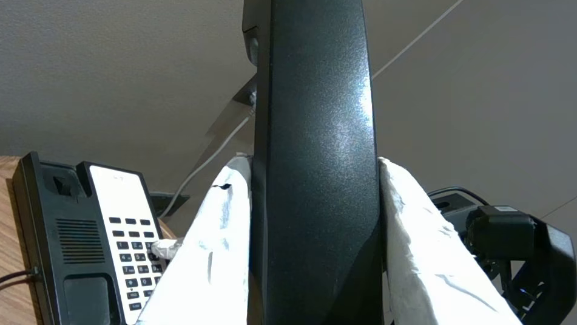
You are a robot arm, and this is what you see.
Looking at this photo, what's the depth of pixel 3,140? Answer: 51.4 cm.
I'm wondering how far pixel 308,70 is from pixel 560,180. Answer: 80.7 cm.
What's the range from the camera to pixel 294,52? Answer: 11.4 cm.
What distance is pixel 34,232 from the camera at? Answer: 38.9 cm.
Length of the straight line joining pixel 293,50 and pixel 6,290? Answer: 39.7 cm.
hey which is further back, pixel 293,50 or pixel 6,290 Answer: Pixel 6,290.
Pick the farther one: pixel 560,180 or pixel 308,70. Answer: Pixel 560,180.
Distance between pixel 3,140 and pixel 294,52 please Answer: 55.3 cm.
